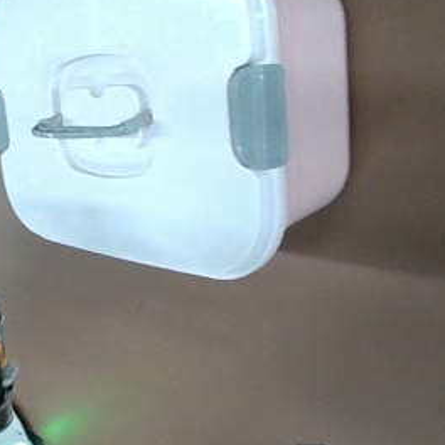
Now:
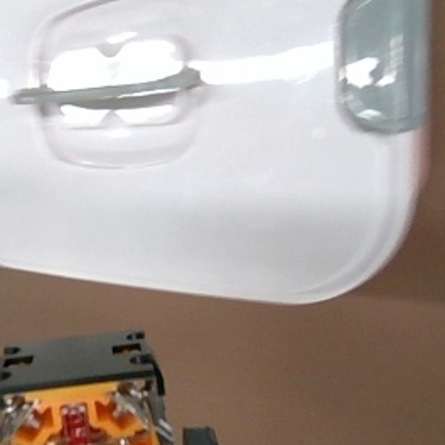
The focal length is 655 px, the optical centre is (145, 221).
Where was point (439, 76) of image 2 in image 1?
[362, 90]
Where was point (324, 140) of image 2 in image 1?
[224, 171]
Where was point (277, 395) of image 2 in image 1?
[261, 333]
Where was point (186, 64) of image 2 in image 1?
[142, 107]
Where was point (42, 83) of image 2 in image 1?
[57, 112]
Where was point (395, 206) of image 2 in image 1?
[269, 219]
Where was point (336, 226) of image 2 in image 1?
[235, 230]
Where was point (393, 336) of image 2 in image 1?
[338, 292]
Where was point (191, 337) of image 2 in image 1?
[200, 286]
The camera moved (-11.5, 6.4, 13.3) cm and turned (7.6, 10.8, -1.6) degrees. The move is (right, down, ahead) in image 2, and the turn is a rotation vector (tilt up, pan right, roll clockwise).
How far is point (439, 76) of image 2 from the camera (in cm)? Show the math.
Same point in image 1: (362, 90)
Lens distortion: small
Without the rotation = (362, 90) rotated by (-7.6, -10.8, 1.6) degrees = (231, 186)
Shift in x = 231 - 439 = -208 px
Pixels from centre = 231 - 145 = 86 px
Depth = (focal length * move right - pixels from centre * move ahead) / shift = (655 * (-11.5) - 86 * 13.3) / (-208) = (-7532.5 - 1143.8) / (-208) = -8676.3 / (-208) = 41.7 cm
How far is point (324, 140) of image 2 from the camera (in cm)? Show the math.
Same point in image 1: (224, 171)
Lens distortion: small
Without the rotation = (224, 171) rotated by (-7.6, -10.8, 1.6) degrees = (100, 259)
Shift in x = 100 - 324 = -224 px
Pixels from centre = 100 - 145 = -45 px
Depth = (focal length * move right - pixels from centre * move ahead) / shift = (655 * (-11.5) - (-45) * 13.3) / (-224) = (-7532.5 - (-598.5)) / (-224) = -6934 / (-224) = 31.0 cm
